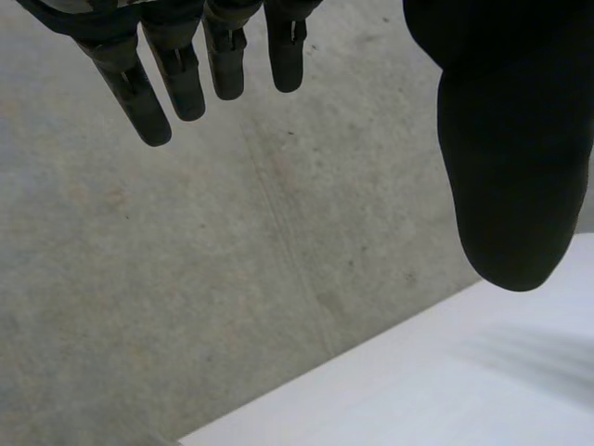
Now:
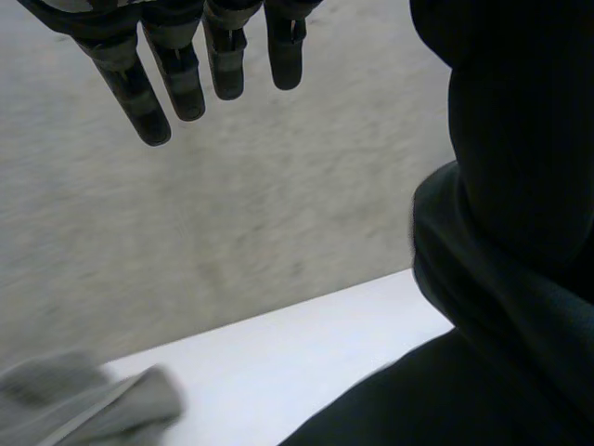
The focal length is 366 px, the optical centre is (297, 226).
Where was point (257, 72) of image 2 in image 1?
[327, 106]
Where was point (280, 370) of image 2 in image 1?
[420, 387]
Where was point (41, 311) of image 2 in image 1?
[199, 362]
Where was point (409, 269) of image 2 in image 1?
hidden
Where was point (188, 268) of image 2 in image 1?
[308, 301]
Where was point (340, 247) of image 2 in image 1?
[448, 249]
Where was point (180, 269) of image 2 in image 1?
[301, 304]
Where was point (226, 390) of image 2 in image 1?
[374, 413]
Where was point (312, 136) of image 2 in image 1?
[392, 148]
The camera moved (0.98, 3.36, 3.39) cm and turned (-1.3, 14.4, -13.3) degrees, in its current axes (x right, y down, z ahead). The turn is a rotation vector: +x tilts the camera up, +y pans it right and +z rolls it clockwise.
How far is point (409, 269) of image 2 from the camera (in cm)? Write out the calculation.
In image 1: hidden, so can't triangulate
Estimated depth ≈ 90.3 cm
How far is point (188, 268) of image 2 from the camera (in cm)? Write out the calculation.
In image 1: (308, 301)
Lens distortion: small
Corrected for the turn = (308, 301) rotated by (1.3, -14.4, 13.3) degrees = (198, 284)
Shift in y = 284 − 268 = 16 px
Pixels from centre = 284 − 226 = 58 px
Depth = (focal length × move down − pixels from centre × move ahead) / shift = (366 × 3.36 − 58 × 3.39) / 16 = (1229.76 − 196.62) / 16 = 1033.14 / 16 = 64.6 cm
